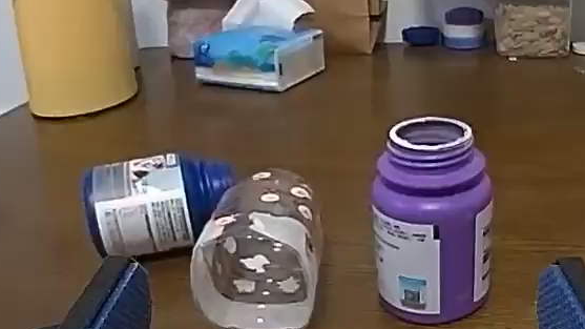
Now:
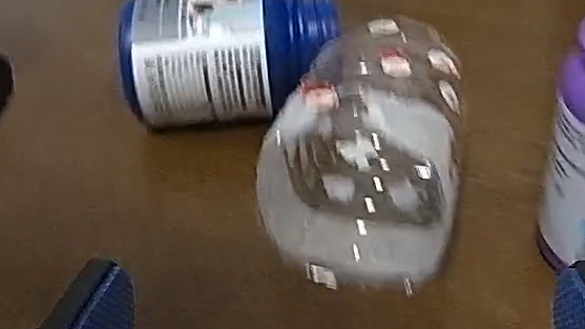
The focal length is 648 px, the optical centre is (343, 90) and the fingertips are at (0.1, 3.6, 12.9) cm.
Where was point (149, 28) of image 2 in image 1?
[105, 191]
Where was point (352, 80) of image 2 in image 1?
[243, 209]
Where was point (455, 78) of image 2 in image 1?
[309, 200]
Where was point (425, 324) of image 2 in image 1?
out of view
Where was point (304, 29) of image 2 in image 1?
[210, 184]
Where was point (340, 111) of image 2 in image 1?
[237, 229]
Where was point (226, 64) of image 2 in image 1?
[160, 212]
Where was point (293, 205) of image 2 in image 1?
[216, 297]
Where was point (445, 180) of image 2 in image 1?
[307, 265]
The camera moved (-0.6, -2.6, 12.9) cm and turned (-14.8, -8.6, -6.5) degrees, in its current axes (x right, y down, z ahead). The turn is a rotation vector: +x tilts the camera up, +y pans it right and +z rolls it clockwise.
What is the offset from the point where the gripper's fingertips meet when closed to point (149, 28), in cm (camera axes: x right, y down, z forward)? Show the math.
In image 1: (105, 191)
Lens distortion: too large to triangulate
Depth by eye ≈ 26.6 cm
Right of the camera ≈ -8.3 cm
Down from the camera ≈ -2.6 cm
Offset = (right, down, depth) - fingertips = (-8.3, -2.6, 26.6) - (0.1, 3.6, 12.9) = (-8.4, -6.2, 13.7) cm
If I closed now, would that point be between the fingertips? no
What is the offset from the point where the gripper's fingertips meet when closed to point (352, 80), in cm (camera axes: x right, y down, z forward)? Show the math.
In image 1: (243, 209)
Lens distortion: small
With the camera's turn undone = (243, 209) rotated by (14.8, 8.6, 6.5) degrees = (339, 34)
Disparity in y = 34 - 80 = -46 px
Pixels from centre = 34 - 90 = -56 px
Depth = (focal length * move down - pixels from centre * move ahead) / disparity = (648 * (-2.6) - (-56) * 12.9) / (-46) = (-1684.8 - (-722.4)) / (-46) = -962.4 / (-46) = 20.9 cm
Right of the camera = (x - centre x) * depth / focal length = (352 - 343) * 20.9 / 648 = 0.3 cm
Down from the camera = (y - centre y) * depth / focal length = (80 - 90) * 20.9 / 648 = -0.3 cm
Offset = (right, down, depth) - fingertips = (0.3, -0.3, 20.9) - (0.1, 3.6, 12.9) = (0.2, -3.9, 8.0) cm
If I closed now, would that point be between the fingertips? no
